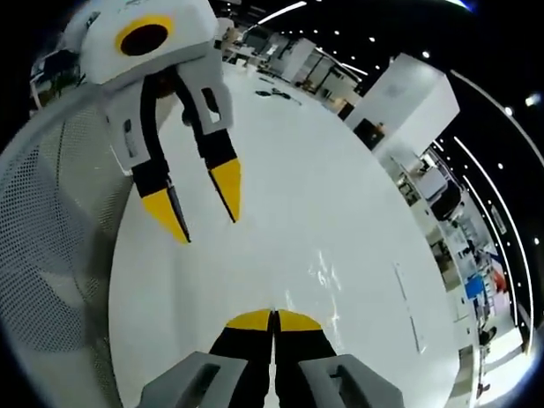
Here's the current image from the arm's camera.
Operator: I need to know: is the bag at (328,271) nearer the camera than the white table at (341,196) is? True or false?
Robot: True.
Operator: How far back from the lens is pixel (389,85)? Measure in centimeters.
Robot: Its depth is about 199.4 centimeters.
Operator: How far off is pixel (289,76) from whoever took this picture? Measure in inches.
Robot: Approximately 198.5 inches.
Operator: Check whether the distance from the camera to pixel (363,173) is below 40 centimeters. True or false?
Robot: False.
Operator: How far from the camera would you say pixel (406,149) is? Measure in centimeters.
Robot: The depth is 220.9 centimeters.
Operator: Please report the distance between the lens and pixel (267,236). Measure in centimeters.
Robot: The camera is 26.7 centimeters from pixel (267,236).
